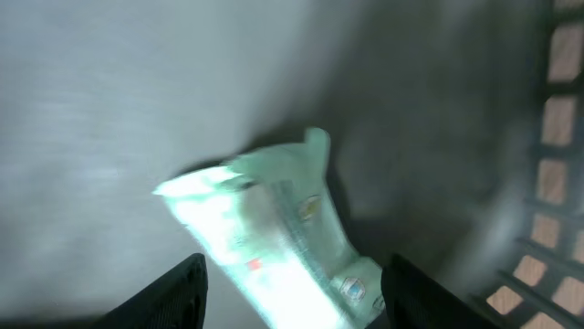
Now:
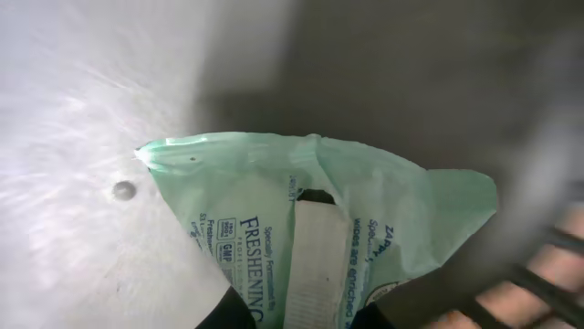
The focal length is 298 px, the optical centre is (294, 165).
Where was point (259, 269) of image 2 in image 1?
moved
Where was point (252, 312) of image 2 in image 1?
on the gripper
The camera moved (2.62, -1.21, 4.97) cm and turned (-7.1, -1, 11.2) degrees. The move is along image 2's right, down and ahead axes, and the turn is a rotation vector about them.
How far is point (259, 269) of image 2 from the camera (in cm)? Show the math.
In image 1: it moved, so can't triangulate
Depth ≈ 6.9 cm
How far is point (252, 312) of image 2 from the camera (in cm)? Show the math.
In image 1: it moves with the camera, so can't triangulate
Depth ≈ 6.3 cm
